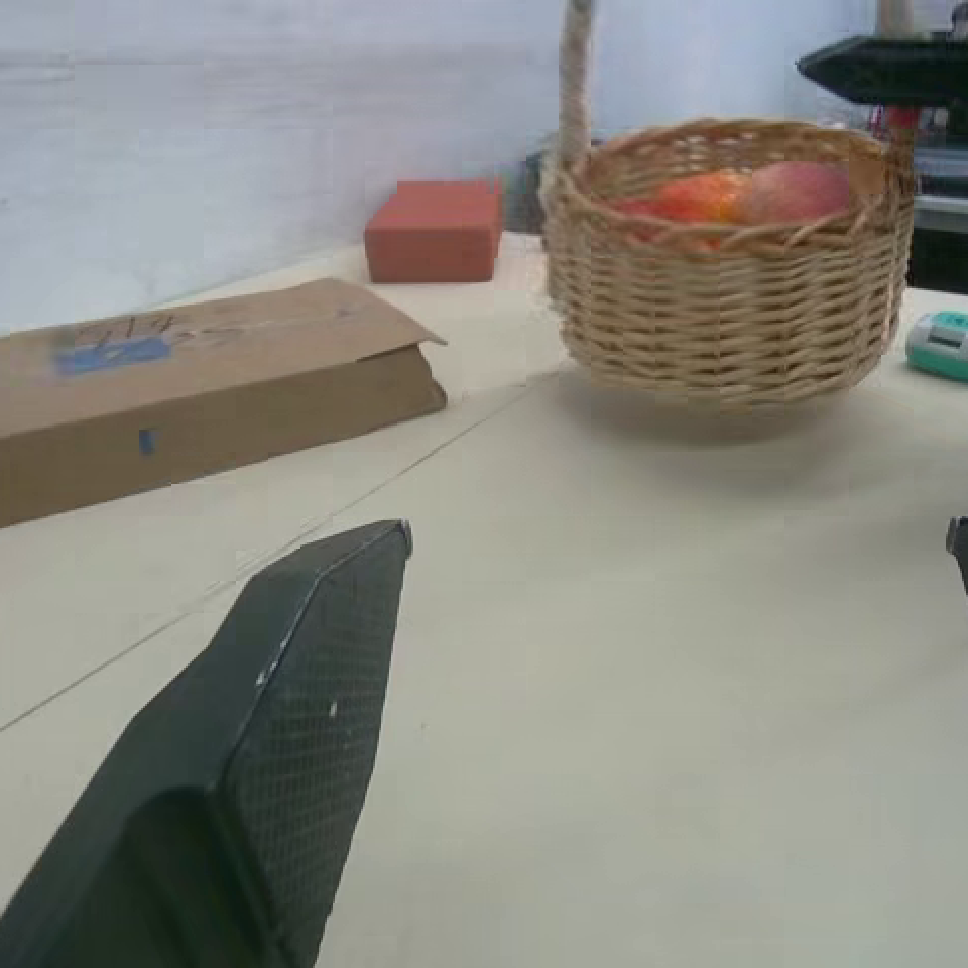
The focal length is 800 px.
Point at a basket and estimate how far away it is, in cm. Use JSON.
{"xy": [733, 303], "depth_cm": 37.3}
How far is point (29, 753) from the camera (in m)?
0.259
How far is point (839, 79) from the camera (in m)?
0.346
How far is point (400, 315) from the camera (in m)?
0.509
